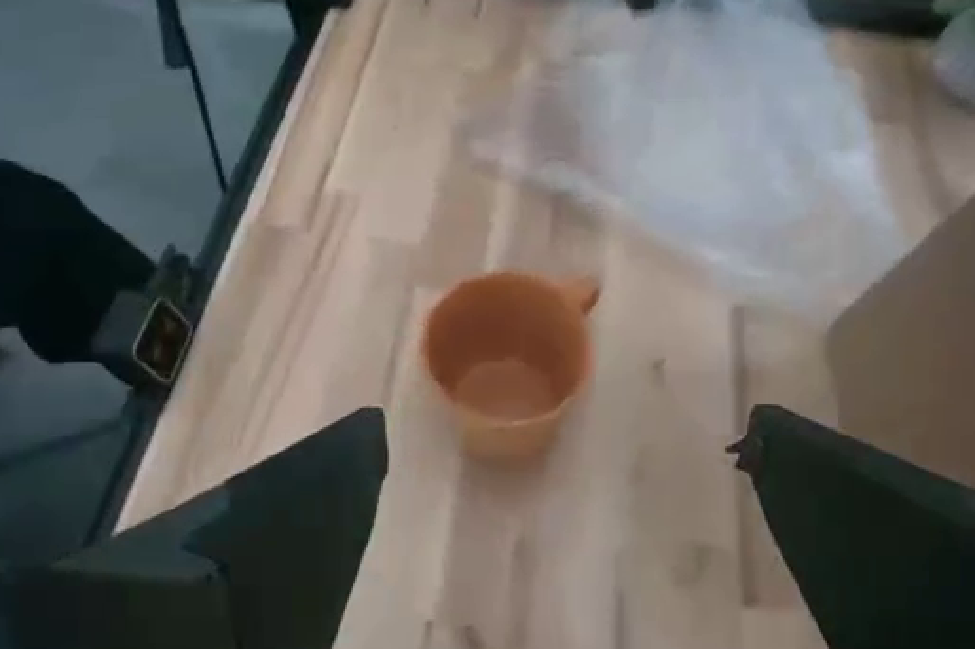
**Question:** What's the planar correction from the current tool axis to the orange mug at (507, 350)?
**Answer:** left 1.0 cm, down 9.6 cm

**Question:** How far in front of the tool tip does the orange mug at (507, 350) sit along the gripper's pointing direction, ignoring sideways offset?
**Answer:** 26.0 cm

